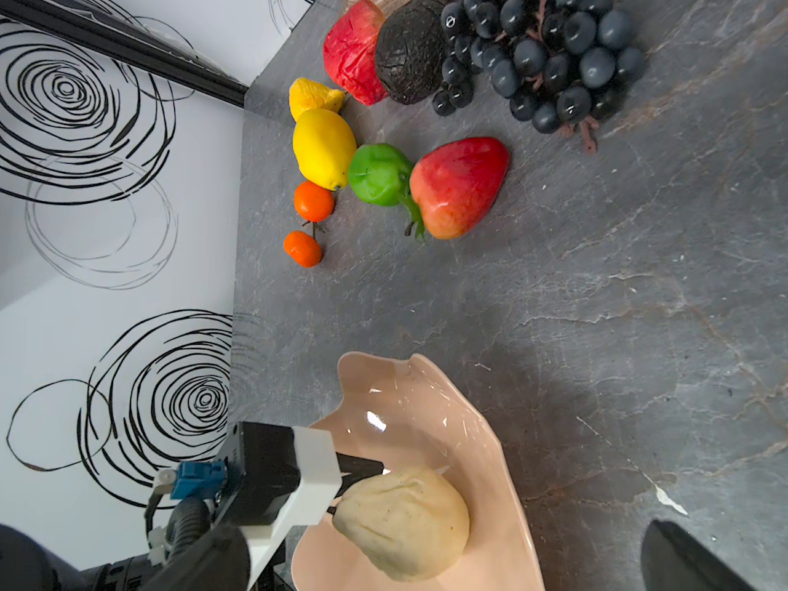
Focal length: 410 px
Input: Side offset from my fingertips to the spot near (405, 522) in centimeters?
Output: left 2.1 centimetres
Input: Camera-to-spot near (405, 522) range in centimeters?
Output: around 25.4 centimetres
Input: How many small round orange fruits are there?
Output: There are two small round orange fruits.
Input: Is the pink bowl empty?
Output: No, something pale is inside
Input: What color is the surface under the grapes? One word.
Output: Gray
